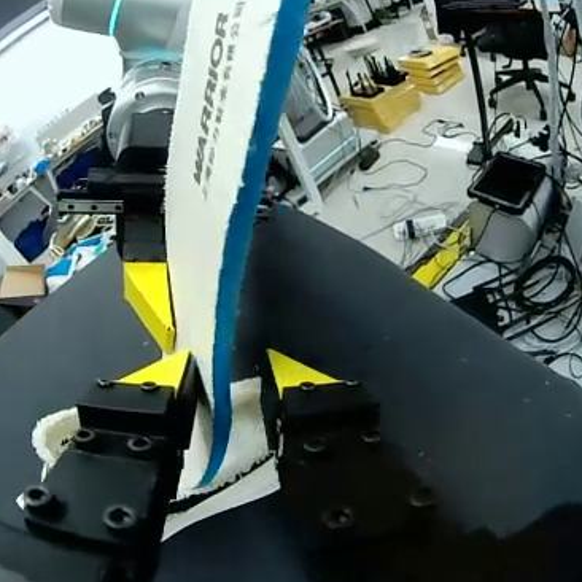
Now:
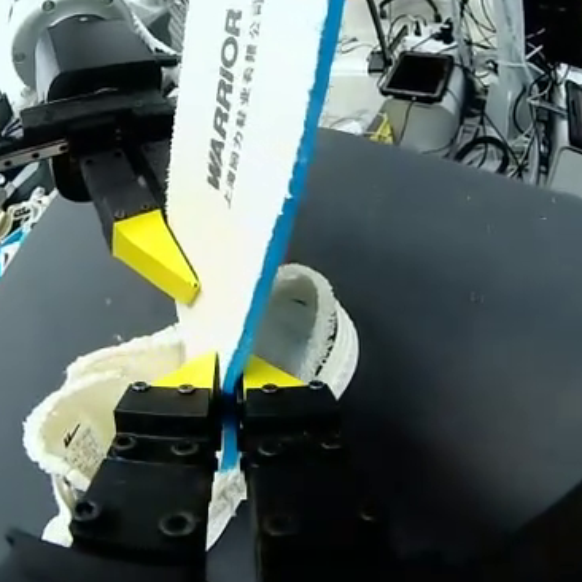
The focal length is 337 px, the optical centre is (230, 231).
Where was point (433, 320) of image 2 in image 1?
hidden
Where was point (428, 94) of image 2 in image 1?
[511, 204]
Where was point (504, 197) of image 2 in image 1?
[496, 366]
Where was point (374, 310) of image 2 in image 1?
hidden
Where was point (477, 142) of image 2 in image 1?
[550, 260]
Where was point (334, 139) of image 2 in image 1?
[373, 265]
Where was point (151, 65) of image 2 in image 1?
hidden
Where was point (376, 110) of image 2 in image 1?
[464, 206]
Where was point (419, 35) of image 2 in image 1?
[517, 137]
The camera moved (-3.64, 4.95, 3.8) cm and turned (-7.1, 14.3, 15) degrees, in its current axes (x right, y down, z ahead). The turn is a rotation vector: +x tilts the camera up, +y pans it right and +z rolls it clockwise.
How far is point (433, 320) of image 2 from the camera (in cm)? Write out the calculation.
Same point in image 1: hidden, so can't triangulate
Estimated depth: about 16.4 cm
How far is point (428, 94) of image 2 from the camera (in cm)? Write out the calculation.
Same point in image 1: (511, 204)
Lens distortion: too large to triangulate
Estimated depth: about 76.6 cm
